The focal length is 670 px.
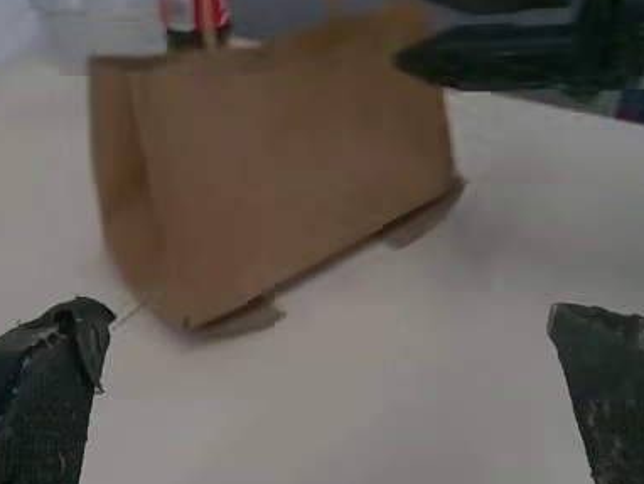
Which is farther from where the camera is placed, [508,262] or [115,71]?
[508,262]

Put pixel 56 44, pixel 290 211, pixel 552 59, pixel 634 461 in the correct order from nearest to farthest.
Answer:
pixel 634 461 → pixel 552 59 → pixel 290 211 → pixel 56 44

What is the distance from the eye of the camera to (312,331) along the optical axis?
0.353 metres

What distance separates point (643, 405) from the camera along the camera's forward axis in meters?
0.080

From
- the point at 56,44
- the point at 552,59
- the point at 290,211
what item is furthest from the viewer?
the point at 56,44

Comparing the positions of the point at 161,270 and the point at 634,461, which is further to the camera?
the point at 161,270

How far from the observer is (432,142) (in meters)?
0.412

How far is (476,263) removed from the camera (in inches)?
15.94

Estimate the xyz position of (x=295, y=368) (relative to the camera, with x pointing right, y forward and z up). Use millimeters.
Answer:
(-13, 329, -62)

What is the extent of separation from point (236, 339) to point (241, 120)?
0.366 ft

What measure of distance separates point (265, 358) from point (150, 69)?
148mm

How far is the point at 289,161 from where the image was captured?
0.346 meters

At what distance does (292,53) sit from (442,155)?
0.416 ft

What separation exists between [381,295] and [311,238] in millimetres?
53

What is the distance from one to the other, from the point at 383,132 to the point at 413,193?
0.046 metres

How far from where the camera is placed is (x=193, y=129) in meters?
0.307

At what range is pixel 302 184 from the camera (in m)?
0.354

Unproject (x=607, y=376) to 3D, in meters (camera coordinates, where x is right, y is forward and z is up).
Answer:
(0.037, 0.089, -0.018)

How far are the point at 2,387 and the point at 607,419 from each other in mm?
74

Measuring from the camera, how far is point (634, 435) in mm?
82

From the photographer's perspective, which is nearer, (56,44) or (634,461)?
(634,461)

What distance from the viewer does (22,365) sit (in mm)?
71

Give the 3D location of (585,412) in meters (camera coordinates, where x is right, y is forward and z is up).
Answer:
(0.037, 0.096, -0.024)
